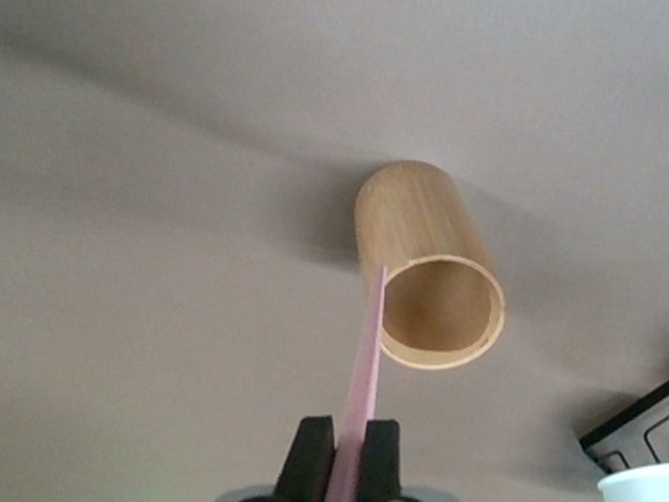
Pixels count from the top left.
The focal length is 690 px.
What depth would a depth sensor at the camera report for point [278, 291]? [mm]
Answer:
528 millimetres
What's the z-distance of the pink chopstick located at [360, 406] from the camera? [mm]
Answer:
176 millimetres
Which of point [630, 449] and point [419, 278] is at the greater distance from the camera?
Answer:
point [630, 449]
Checking: how far is point [548, 492] from my camera right now? [mm]
Answer:
666 millimetres
Estimate the camera's range to point [442, 56]. [mm]
Answer:
435 millimetres
What distance separates the pink chopstick located at [360, 406] from point [185, 481]? [mm]
Answer:
504 millimetres
Guess how far point [185, 481] is from the lens. [mm]
Answer:
632 millimetres
What is the direct line distance between point [630, 449] and point [278, 291]? [mm]
Answer:
363 millimetres
